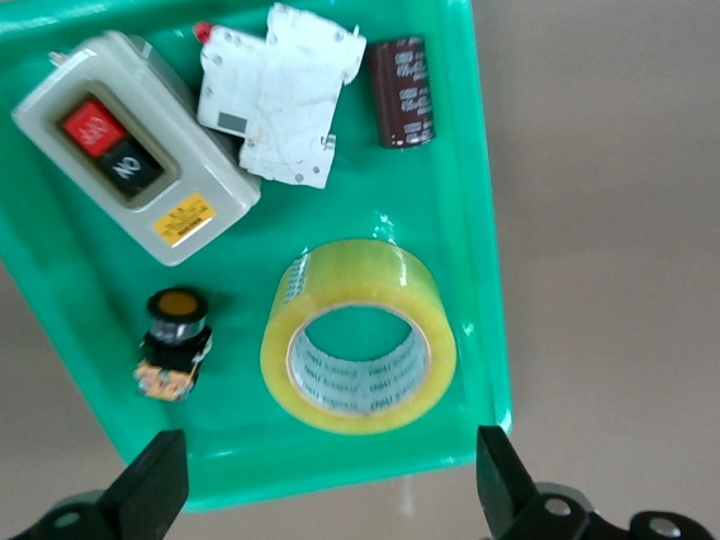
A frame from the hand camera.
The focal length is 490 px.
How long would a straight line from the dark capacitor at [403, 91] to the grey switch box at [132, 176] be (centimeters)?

13.1 centimeters

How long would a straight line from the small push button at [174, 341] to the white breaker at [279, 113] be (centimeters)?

15.0 centimeters

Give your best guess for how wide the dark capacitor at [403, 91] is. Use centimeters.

2.6 centimeters

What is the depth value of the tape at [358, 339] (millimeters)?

331 millimeters

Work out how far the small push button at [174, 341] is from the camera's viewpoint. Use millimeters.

287 millimeters

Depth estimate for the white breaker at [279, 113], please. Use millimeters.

228 millimeters

